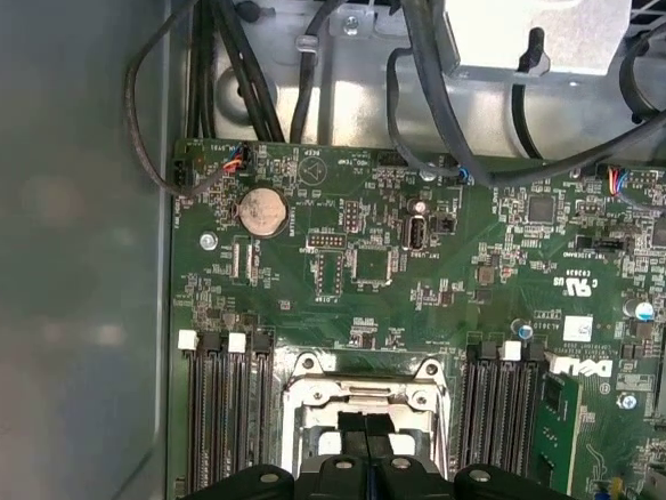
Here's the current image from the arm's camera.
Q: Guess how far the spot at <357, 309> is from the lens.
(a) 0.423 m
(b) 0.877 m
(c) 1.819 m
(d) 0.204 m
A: (d)
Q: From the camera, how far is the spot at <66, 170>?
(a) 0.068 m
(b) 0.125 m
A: (b)
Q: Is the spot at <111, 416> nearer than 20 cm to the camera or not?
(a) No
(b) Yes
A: (b)
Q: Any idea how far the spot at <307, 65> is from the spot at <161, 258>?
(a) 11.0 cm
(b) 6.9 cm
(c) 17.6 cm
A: (a)
